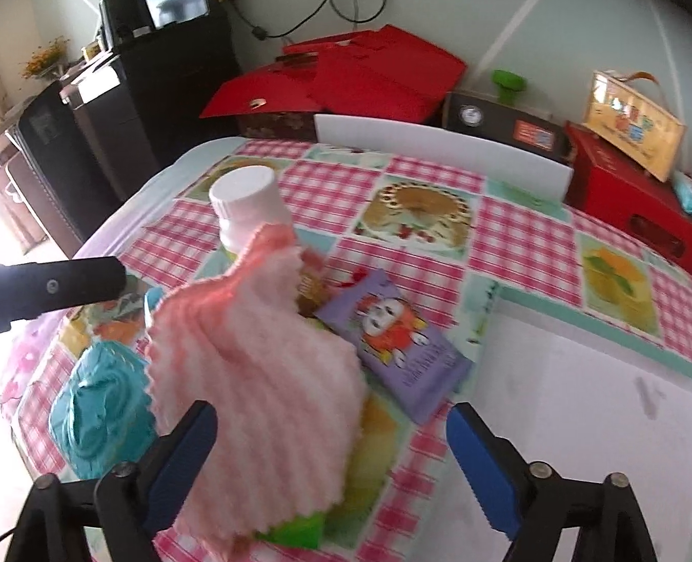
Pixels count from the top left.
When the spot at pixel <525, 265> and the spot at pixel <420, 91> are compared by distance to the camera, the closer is the spot at pixel <525, 265>.
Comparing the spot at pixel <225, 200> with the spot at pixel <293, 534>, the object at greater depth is the spot at pixel <225, 200>.
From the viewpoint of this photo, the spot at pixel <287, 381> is 163 millimeters away.
